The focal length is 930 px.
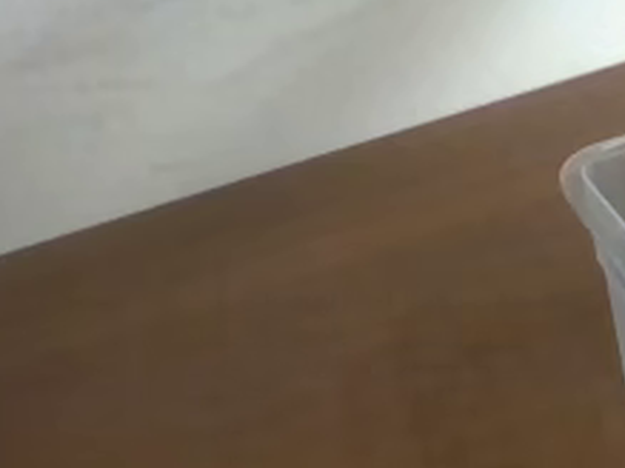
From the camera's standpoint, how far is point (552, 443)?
0.34 m

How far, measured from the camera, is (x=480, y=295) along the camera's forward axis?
43.8 cm

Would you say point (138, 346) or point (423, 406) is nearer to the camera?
point (423, 406)

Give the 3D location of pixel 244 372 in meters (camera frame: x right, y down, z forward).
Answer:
(-0.031, 0.065, 0.438)

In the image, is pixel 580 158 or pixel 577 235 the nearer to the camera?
pixel 580 158

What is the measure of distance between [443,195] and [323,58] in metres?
0.14

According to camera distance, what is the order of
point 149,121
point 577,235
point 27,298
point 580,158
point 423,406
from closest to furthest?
point 580,158, point 423,406, point 577,235, point 27,298, point 149,121

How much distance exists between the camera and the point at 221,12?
593mm

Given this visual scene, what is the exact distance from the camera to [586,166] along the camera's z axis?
31.4 centimetres

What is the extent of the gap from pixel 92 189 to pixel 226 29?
141mm

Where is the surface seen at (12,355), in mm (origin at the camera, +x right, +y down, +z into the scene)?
(-163, 67, 519)

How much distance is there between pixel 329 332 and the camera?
1.472ft

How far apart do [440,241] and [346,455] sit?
159 mm

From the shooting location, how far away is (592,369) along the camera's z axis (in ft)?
1.21

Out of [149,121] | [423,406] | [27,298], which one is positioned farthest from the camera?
[149,121]

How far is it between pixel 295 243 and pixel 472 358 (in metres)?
0.17

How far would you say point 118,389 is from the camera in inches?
17.98

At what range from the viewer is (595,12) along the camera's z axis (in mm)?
619

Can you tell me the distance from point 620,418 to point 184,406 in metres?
0.20

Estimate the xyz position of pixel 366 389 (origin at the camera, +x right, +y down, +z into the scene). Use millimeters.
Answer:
(24, 68, 400)

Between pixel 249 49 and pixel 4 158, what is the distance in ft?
0.57

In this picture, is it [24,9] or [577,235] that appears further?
[24,9]

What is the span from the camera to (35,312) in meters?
0.56
